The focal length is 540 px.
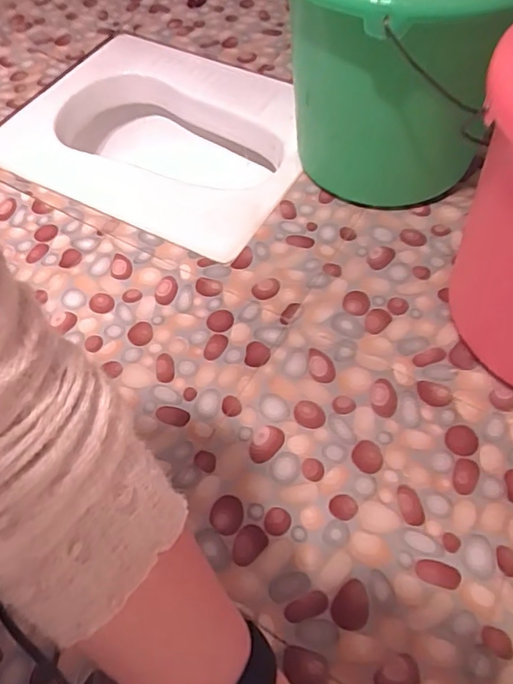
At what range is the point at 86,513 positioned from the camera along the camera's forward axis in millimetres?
215

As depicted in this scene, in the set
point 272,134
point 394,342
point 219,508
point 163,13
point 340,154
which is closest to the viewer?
point 219,508

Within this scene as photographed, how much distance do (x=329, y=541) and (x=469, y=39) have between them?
491 mm

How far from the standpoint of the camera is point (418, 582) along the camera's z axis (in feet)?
1.683

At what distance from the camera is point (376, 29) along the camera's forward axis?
50.5 centimetres

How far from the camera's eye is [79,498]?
0.211m

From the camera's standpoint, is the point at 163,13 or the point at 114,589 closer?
the point at 114,589

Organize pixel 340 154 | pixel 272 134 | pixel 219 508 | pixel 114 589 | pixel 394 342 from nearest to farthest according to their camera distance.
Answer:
pixel 114 589
pixel 219 508
pixel 394 342
pixel 340 154
pixel 272 134

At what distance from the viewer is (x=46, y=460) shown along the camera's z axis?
0.197 meters

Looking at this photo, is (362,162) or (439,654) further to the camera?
(362,162)

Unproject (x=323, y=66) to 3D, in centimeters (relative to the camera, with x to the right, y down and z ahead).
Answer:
(7.8, -32.4, 62.1)

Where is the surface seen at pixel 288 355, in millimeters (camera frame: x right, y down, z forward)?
(36, 15, 647)

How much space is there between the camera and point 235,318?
2.212 ft

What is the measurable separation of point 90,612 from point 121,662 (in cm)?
4.4

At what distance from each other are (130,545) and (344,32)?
0.528 meters

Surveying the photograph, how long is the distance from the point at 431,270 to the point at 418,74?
0.250 meters

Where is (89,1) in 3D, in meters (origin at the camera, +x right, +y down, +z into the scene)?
(-0.367, -0.746, 1.117)

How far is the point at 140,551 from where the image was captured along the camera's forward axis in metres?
0.226

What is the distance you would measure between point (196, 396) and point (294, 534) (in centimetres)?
18.0

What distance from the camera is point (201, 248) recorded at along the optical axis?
2.478 feet

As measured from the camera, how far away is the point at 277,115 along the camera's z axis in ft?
3.003

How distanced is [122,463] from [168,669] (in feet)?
0.333

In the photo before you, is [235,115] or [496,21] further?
[235,115]
